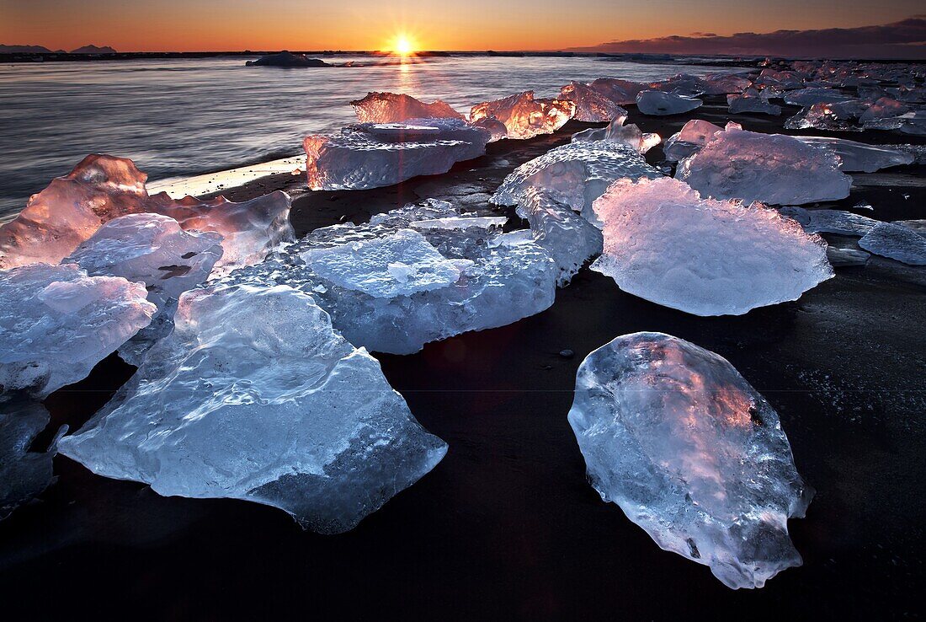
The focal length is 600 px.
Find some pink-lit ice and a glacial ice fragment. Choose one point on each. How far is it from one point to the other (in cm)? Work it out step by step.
Pink-lit ice: at (689, 455), depth ≈ 97.4 cm
Glacial ice fragment: at (259, 415), depth ≈ 103.3 cm
Offset in the image plane ≈ 71.4 cm
Depth offset = 103.3 - 97.4 = 5.9 cm
Total distance = sqrt(offset in the image plane^2 + depth offset^2) = sqrt(71.4^2 + 5.9^2) = 71.6 cm
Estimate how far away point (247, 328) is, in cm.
124.8
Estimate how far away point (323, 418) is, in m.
1.039
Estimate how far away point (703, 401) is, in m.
1.036
